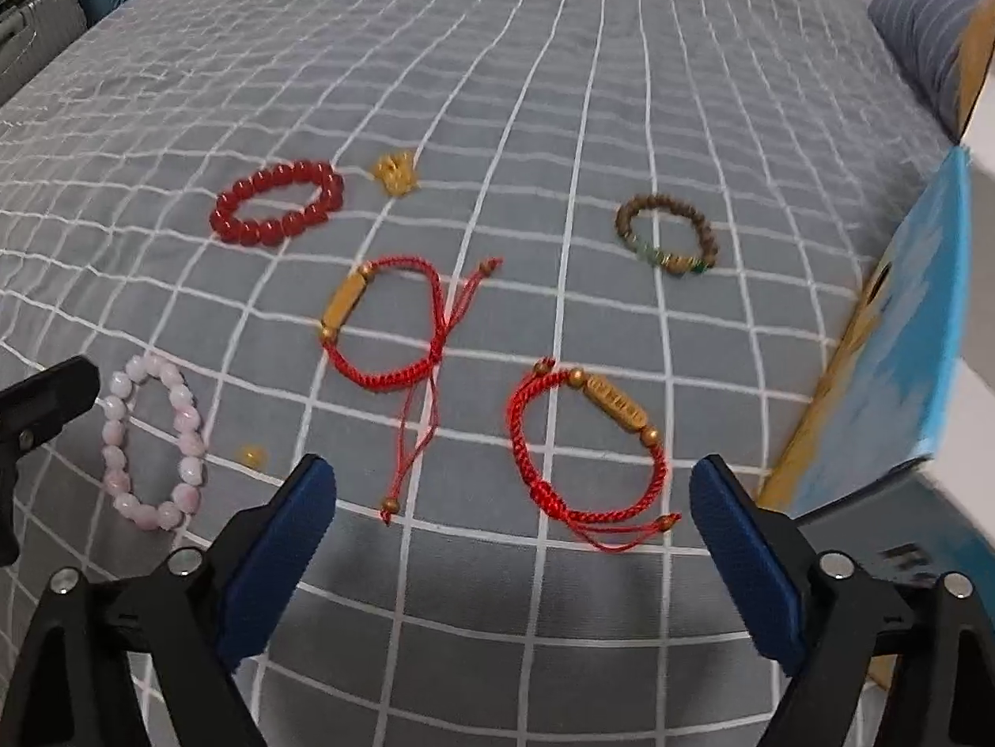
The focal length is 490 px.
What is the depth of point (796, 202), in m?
0.30
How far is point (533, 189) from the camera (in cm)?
26.9
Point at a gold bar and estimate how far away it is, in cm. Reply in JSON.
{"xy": [629, 415], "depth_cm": 18.9}
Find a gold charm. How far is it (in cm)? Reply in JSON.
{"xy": [396, 172], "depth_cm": 26.7}
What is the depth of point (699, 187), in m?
0.29
